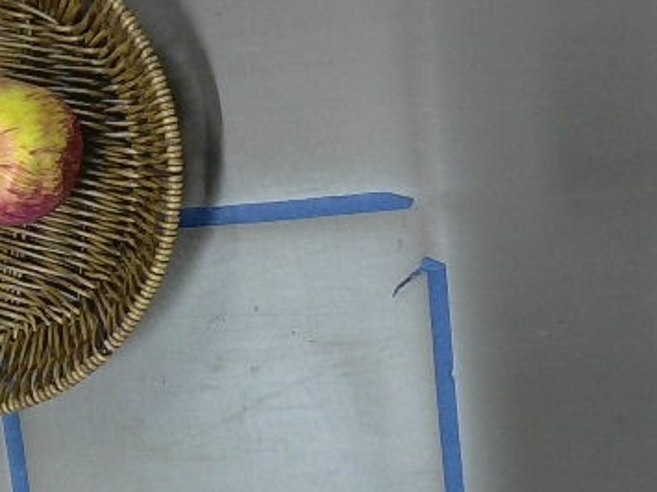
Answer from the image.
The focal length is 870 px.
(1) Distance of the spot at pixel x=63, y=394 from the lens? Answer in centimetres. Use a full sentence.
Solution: Along the camera's viewing axis, the spot at pixel x=63, y=394 is 49 centimetres out.
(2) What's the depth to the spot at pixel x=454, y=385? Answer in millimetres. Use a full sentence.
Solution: Along the camera's viewing axis, the spot at pixel x=454, y=385 is 447 millimetres out.
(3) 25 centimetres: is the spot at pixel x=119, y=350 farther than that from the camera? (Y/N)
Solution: Y
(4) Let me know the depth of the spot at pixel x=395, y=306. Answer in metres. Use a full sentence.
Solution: From the viewpoint of this photo, the spot at pixel x=395, y=306 is 0.45 metres away.
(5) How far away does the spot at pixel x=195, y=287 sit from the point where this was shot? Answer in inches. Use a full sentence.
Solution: The estimated depth of the spot at pixel x=195, y=287 from the camera is 18 inches.
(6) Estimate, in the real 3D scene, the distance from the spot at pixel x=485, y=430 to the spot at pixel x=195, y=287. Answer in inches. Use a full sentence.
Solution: Between the spot at pixel x=485, y=430 and the spot at pixel x=195, y=287, the distance is 7 inches.
